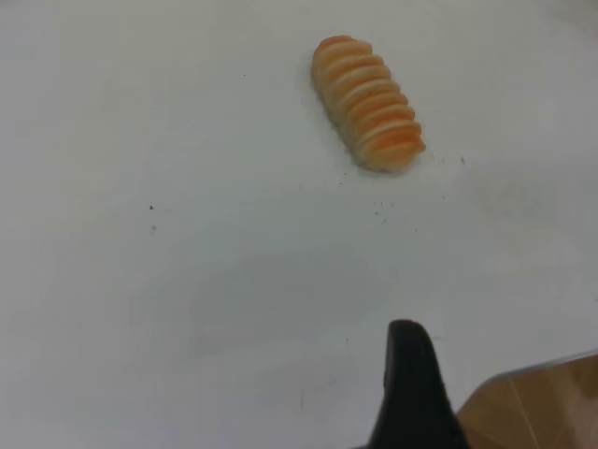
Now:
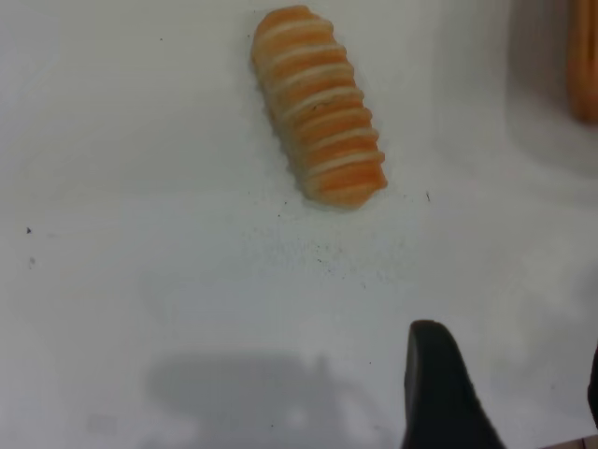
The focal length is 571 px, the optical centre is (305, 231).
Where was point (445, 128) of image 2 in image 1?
[471, 111]
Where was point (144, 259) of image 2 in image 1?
[237, 221]
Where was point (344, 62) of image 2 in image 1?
[381, 65]
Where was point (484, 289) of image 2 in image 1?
[521, 226]
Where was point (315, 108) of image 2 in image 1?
[361, 94]
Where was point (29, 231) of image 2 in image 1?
[151, 207]
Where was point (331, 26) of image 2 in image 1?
[370, 46]
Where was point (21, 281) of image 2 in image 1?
[147, 241]
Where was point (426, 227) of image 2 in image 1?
[464, 183]
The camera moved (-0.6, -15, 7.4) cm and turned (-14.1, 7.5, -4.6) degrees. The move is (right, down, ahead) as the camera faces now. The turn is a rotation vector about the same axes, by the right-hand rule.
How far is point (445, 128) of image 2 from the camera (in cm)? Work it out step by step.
In image 1: (471, 111)
Lens distortion: small
With the camera's turn undone = (471, 111) rotated by (14.1, -7.5, 4.6) degrees = (418, -29)
Disparity in y = -29 − 128 = -157 px
Pixels from centre = -29 − 231 = -260 px
Depth = (focal length × move down − pixels from centre × move ahead) ÷ disparity = (571 × (-15) − (-260) × 7.4) ÷ (-157) = (-8565 − (-1924)) ÷ (-157) = -6641 ÷ (-157) = 42.3 cm
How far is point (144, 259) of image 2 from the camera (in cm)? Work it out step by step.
In image 1: (237, 221)
Lens distortion: small
With the camera's turn undone = (237, 221) rotated by (14.1, -7.5, 4.6) degrees = (162, 66)
Disparity in y = 66 − 259 = -193 px
Pixels from centre = 66 − 231 = -165 px
Depth = (focal length × move down − pixels from centre × move ahead) ÷ disparity = (571 × (-15) − (-165) × 7.4) ÷ (-193) = (-8565 − (-1221)) ÷ (-193) = -7344 ÷ (-193) = 38.1 cm
